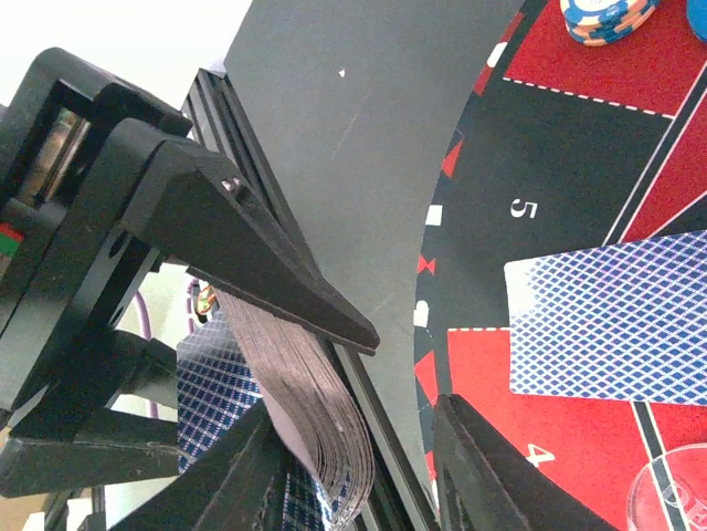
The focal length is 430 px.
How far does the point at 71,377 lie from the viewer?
4.72 inches

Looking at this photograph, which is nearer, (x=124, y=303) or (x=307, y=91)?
(x=124, y=303)

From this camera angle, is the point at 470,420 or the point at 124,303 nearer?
the point at 470,420

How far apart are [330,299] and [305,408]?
4.1 cm

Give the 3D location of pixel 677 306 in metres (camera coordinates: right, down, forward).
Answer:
(0.123, 0.015, 0.160)

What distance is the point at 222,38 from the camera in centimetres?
57.4

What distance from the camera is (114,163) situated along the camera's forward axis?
0.280 feet

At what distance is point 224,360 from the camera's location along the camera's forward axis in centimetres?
12.4

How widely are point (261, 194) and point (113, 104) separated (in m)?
0.334

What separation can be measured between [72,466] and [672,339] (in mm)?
198

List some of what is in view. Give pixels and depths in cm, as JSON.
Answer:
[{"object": "single card", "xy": [619, 321], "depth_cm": 17.4}, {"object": "mat", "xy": [552, 133], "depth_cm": 20.8}]

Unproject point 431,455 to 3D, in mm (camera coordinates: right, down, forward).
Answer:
(44, 101, 230)

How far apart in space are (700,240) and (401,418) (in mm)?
168

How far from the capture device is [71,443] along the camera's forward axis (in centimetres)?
10.1

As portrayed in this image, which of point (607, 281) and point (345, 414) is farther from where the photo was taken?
point (607, 281)

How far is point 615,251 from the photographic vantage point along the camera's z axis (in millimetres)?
178

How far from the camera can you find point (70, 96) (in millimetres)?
86

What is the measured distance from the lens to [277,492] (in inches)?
3.29
